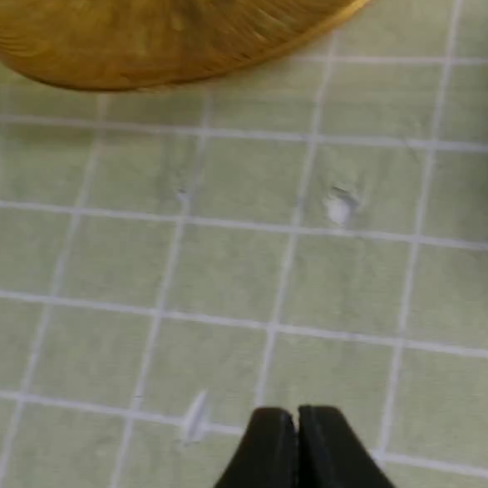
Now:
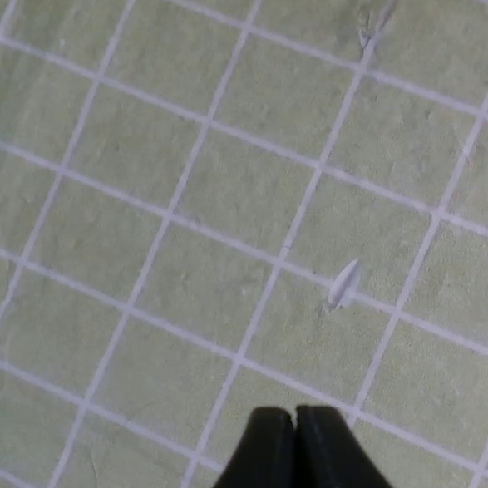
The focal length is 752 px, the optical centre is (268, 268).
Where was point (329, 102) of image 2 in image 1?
[155, 255]
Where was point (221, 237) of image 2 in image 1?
[74, 404]
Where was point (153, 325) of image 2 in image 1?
out of view
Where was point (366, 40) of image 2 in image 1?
[182, 195]
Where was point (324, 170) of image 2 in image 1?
[162, 315]
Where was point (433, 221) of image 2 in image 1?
[269, 335]
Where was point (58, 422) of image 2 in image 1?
out of view
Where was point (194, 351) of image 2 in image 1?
out of view
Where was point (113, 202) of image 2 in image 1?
out of view
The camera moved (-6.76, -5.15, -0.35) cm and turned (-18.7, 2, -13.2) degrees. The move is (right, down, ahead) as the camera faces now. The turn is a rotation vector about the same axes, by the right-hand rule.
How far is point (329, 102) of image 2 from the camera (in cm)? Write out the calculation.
Same point in image 1: (155, 255)
Lens distortion: small
Without the rotation = (155, 255) rotated by (18.7, -2, 13.2) degrees = (156, -31)
Disparity in x = 156 − 329 = -173 px
Pixels from centre = 156 − 268 = -112 px
Depth = (focal length × move right − pixels from centre × move ahead) ÷ disparity = (752 × (-6.76) − (-112) × (-0.35)) ÷ (-173) = (-5083.52 − 39.2) ÷ (-173) = -5122.72 ÷ (-173) = 29.6 cm
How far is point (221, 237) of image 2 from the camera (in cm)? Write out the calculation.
Same point in image 1: (74, 404)
Lens distortion: small
Without the rotation = (74, 404) rotated by (18.7, -2, 13.2) degrees = (47, 107)
Disparity in x = 47 − 221 = -174 px
Pixels from centre = 47 − 268 = -221 px
Depth = (focal length × move right − pixels from centre × move ahead) ÷ disparity = (752 × (-6.76) − (-221) × (-0.35)) ÷ (-174) = (-5083.52 − 77.35) ÷ (-174) = -5160.87 ÷ (-174) = 29.7 cm
